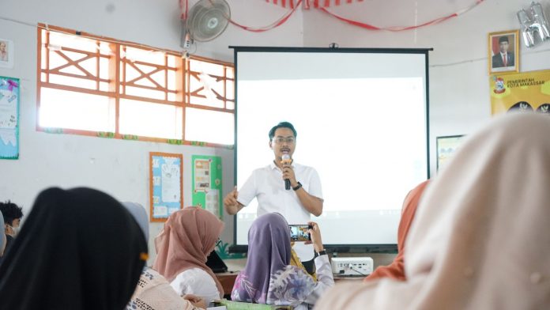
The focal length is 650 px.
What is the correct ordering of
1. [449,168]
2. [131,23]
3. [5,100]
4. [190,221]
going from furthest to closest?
[131,23] > [5,100] > [190,221] > [449,168]

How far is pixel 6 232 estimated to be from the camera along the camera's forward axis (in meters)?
3.57

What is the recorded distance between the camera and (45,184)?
14.1ft

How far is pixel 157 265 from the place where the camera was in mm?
3236

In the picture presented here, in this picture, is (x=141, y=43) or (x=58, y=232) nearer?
(x=58, y=232)

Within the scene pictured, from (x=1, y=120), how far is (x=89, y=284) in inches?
129

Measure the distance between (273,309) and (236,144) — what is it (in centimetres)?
270

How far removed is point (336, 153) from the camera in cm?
519

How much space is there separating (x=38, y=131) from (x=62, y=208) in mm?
3394

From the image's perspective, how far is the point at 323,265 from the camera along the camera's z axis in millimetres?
3039

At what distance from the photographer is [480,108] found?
5.24 metres

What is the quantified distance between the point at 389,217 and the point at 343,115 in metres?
0.89

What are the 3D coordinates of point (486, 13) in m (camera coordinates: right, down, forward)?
(1.69, -1.14, 5.23)

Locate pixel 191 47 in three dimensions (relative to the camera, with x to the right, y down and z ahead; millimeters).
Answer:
(-668, -865, 5238)

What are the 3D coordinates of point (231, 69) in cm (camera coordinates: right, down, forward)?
(-37, -72, 555)

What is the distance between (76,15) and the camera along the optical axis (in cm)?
453

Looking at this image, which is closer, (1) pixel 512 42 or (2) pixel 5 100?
(2) pixel 5 100

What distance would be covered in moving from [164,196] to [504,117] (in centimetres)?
433

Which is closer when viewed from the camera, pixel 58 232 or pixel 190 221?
pixel 58 232

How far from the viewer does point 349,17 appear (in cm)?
591

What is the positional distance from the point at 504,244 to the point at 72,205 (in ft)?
2.27

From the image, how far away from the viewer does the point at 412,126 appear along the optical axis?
17.0ft

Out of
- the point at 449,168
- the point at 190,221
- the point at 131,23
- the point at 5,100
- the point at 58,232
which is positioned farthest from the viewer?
the point at 131,23
